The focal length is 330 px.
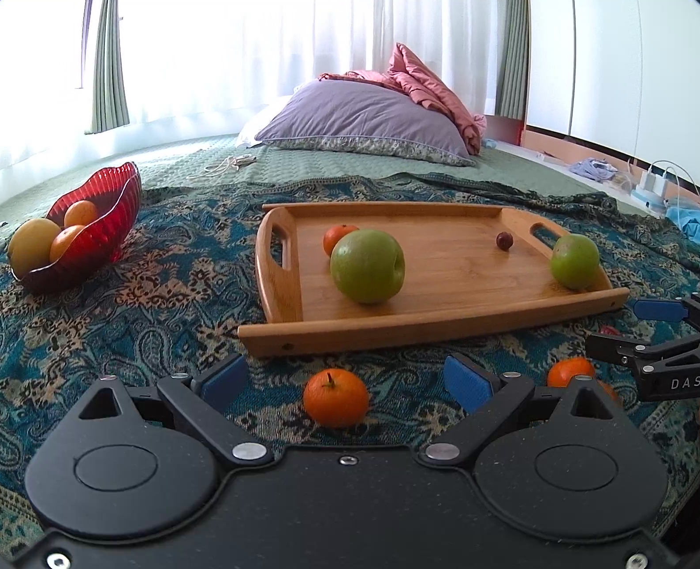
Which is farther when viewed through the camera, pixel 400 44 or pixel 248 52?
pixel 248 52

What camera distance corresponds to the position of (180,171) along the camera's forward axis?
0.763 m

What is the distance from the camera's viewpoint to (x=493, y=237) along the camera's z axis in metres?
0.396

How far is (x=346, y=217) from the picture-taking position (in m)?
0.421

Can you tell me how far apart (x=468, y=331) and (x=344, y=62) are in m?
1.623

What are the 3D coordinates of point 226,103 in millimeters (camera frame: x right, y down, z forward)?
(-621, -904, 1390)

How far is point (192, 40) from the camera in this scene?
1147mm

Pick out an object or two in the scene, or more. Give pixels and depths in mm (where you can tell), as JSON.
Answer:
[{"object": "mandarin", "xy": [336, 398], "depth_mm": 163}, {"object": "small date", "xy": [504, 241], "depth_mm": 357}, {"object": "cable", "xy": [228, 165]}, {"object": "wooden tray", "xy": [279, 285], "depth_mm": 246}, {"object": "red glass bowl", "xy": [98, 232]}, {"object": "purple pillow", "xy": [363, 117], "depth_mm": 909}]

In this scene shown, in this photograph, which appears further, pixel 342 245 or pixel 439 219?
pixel 439 219

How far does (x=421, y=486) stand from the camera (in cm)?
5.2

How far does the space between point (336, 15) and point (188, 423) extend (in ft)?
5.849

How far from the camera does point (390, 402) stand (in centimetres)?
18.7

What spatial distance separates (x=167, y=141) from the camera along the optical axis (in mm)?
1429

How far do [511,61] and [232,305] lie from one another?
1.999 meters

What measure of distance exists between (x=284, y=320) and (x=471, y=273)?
19.3 centimetres

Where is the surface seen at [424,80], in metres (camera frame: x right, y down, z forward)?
(0.279, -0.752, 1.031)

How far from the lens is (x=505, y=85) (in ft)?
4.850

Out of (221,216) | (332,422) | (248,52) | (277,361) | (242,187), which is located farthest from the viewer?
(248,52)
